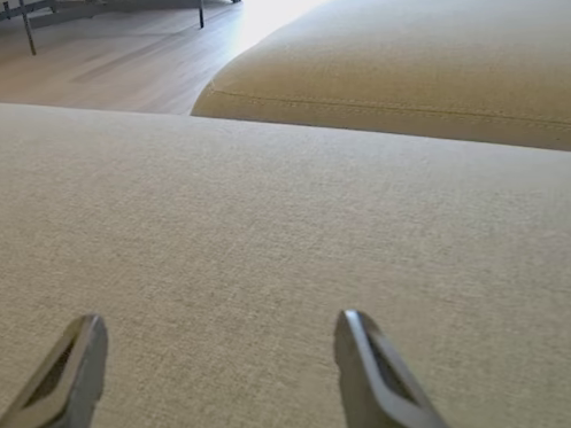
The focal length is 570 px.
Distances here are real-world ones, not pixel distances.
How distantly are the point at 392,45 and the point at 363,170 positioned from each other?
35.4 cm

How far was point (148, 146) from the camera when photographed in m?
0.302

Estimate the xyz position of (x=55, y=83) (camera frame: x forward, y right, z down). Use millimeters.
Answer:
(1864, -764, -438)

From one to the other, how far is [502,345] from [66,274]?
0.470 feet

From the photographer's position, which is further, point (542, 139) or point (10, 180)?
point (542, 139)

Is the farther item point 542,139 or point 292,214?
point 542,139

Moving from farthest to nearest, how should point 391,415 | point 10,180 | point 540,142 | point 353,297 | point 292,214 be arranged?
point 540,142, point 10,180, point 292,214, point 353,297, point 391,415

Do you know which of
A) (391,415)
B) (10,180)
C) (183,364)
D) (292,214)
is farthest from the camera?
(10,180)

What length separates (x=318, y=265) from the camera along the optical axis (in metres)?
0.195

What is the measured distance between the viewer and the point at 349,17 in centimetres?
71.6

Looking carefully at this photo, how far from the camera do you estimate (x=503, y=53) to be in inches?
21.57

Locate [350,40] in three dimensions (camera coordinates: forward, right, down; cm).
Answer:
(61.1, 6.4, -17.4)

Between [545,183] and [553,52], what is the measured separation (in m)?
0.344

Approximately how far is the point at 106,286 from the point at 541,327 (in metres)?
0.135

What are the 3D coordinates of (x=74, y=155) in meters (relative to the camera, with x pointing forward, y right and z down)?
(0.295, -0.112, -0.032)

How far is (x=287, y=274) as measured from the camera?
0.192 meters

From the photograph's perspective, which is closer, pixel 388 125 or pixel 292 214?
pixel 292 214

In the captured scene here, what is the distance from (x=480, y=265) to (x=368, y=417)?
0.123 meters

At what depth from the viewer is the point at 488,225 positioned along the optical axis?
0.718 feet

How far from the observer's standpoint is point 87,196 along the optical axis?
9.82 inches

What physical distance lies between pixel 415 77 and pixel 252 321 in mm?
422

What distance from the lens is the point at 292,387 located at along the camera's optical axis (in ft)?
0.482

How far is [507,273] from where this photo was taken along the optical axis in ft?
0.626
